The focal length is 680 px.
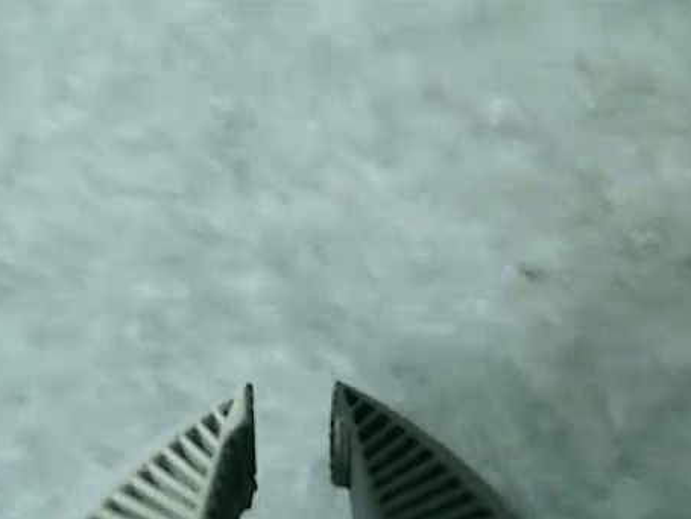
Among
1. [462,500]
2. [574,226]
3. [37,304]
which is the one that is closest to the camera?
[462,500]

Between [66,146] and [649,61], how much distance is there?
0.17 meters

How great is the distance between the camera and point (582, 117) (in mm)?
185

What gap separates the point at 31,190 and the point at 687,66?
0.19 m

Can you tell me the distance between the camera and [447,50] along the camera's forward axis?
0.656 feet

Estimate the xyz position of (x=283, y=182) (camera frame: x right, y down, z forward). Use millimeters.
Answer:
(-18, -22, 195)

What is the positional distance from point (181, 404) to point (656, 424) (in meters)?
0.12

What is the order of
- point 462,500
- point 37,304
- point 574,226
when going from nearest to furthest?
point 462,500, point 574,226, point 37,304

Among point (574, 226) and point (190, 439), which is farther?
point (574, 226)

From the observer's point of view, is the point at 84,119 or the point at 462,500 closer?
the point at 462,500

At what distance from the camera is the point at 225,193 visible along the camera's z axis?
19.7 centimetres

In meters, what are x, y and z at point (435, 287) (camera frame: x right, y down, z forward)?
(0.023, 0.007, 0.176)

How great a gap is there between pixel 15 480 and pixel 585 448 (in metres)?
0.14

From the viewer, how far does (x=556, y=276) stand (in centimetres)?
17.1

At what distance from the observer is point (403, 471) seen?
0.10 metres

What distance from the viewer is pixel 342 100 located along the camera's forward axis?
200 mm

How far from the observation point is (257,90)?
20.7cm

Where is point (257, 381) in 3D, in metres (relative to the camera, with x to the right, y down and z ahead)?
(-0.023, 0.032, 0.175)

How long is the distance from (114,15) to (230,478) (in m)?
0.18

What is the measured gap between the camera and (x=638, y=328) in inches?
6.42

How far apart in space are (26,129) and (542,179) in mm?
158

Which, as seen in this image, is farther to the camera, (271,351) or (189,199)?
(189,199)

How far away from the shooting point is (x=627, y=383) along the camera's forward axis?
0.521 feet
